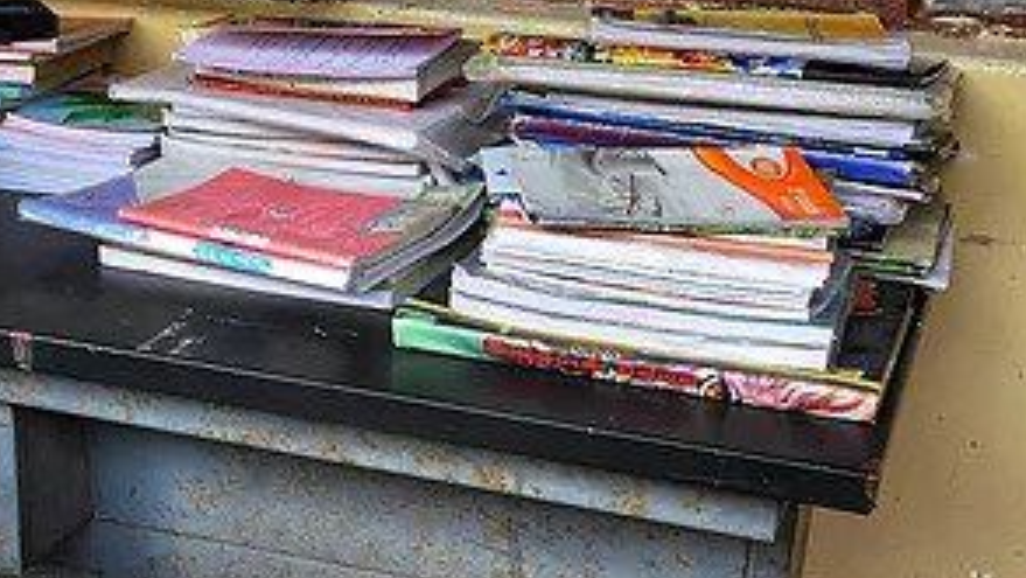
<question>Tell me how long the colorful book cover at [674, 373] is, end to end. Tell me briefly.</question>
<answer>1.0 feet end to end.</answer>
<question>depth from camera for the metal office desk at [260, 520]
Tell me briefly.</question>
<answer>Approximately 5.6 feet.</answer>
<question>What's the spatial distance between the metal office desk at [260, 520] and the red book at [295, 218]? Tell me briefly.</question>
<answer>About 0.7 feet, straight-line.</answer>
